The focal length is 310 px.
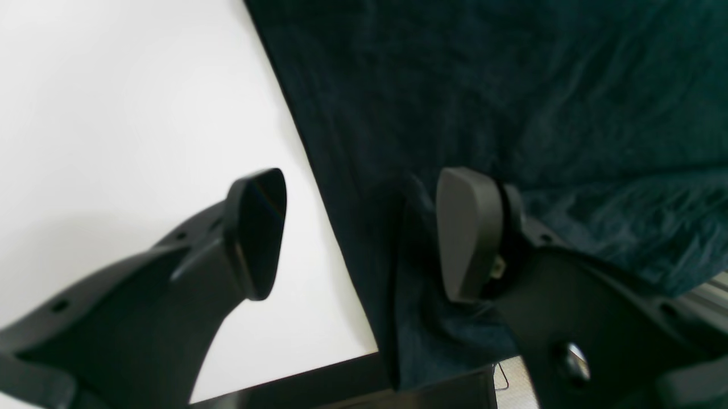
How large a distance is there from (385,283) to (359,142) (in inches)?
3.88

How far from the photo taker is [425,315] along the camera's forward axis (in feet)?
0.727

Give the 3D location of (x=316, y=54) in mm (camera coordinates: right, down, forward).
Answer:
(-32, -93, 186)

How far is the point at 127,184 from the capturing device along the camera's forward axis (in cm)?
19.8

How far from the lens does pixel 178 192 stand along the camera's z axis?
0.654 ft

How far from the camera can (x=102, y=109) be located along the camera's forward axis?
191 millimetres

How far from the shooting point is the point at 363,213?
0.208m

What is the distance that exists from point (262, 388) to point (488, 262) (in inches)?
8.62

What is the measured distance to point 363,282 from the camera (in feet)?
0.708

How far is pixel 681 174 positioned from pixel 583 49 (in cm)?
12.8

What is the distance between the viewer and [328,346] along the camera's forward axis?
0.222m

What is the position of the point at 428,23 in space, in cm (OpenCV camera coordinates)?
(3.5, -11.0, 18.3)

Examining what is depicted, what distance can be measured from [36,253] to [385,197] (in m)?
0.237

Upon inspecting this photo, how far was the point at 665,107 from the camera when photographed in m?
0.216

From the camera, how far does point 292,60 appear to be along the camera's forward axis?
186mm

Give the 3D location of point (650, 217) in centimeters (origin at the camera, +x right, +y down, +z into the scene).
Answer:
(21.7, 0.7, 23.6)

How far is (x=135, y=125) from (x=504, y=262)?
0.736 ft

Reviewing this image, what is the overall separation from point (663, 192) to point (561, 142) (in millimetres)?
97
